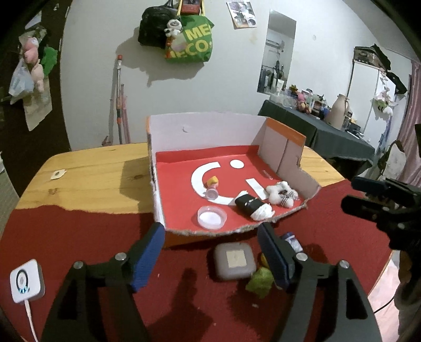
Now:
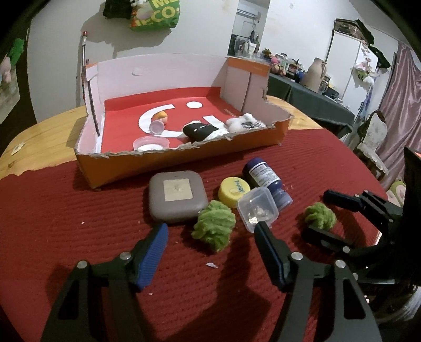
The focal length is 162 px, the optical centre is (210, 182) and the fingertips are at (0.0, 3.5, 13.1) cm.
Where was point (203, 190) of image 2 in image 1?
[253, 258]
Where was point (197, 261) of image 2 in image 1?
[246, 303]
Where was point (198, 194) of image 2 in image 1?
[250, 261]
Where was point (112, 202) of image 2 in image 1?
[182, 261]
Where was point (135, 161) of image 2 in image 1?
[207, 238]
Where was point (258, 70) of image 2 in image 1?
[295, 139]
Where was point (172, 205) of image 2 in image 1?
[233, 270]
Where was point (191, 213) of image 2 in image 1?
[246, 275]
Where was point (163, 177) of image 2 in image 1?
[225, 248]
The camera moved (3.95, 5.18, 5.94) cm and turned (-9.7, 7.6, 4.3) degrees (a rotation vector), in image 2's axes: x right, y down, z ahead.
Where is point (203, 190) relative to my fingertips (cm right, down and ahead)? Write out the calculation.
Match in image 1: (253, 258)
Lens distortion: too large to triangulate
Depth by eye ~ 13.7 cm
Right of the camera = (x - centre x) * depth / focal length = (203 - 210) * 13.7 / 162 = -0.6 cm
Down from the camera = (y - centre y) * depth / focal length = (190 - 182) * 13.7 / 162 = 0.7 cm
From the fingertips = (right, down, depth) - fingertips = (-0.6, 0.7, 13.7) - (0.0, 3.5, 13.1) = (-0.6, -2.8, 0.6) cm
Would closing now pinch that exact spot? no
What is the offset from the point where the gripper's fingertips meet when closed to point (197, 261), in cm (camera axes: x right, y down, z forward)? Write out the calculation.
Match in image 1: (246, 303)
Lens distortion: too large to triangulate
Depth by eye ~ 11.1 cm
Right of the camera ~ -1.0 cm
Down from the camera ~ 6.0 cm
From the fingertips = (right, down, depth) - fingertips = (-1.0, 6.0, 11.1) - (0.0, 3.5, 13.1) = (-1.0, 2.5, -2.0) cm
Would closing now pinch that exact spot? no
